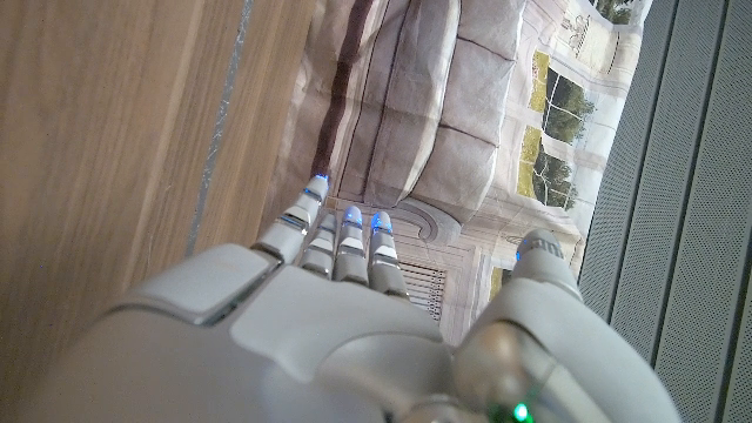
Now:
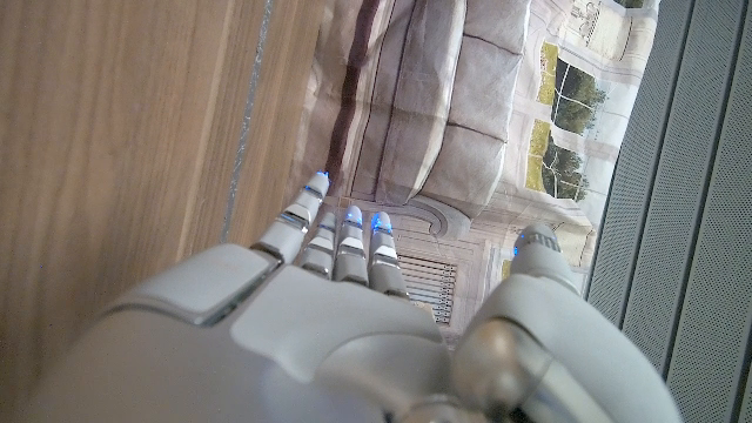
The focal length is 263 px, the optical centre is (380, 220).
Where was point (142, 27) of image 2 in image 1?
out of view
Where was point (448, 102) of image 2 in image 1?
[440, 103]
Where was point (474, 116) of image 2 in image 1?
[466, 119]
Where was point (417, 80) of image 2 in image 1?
[410, 80]
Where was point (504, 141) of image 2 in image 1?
[496, 146]
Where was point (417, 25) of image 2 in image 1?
[411, 25]
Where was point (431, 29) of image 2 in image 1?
[425, 30]
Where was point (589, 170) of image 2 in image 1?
[578, 180]
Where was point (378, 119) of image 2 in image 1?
[369, 117]
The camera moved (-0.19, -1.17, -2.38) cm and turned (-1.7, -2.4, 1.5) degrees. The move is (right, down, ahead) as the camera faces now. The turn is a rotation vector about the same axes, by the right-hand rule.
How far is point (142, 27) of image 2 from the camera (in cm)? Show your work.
Same point in image 1: out of view, so can't triangulate
Estimated depth ≈ 16.6 cm
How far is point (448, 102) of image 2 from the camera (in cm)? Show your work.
Same point in image 1: (440, 103)
Lens distortion: small, but non-square pixels can throw off triangulation
Estimated depth ≈ 55.0 cm
